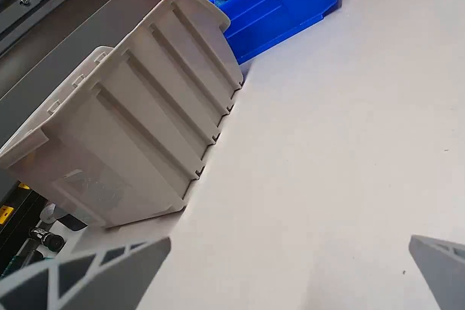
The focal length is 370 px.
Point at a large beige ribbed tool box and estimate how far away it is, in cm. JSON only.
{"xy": [115, 144], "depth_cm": 26.2}
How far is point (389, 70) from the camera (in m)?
0.274
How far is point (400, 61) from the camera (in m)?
0.275
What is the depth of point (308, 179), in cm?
24.1
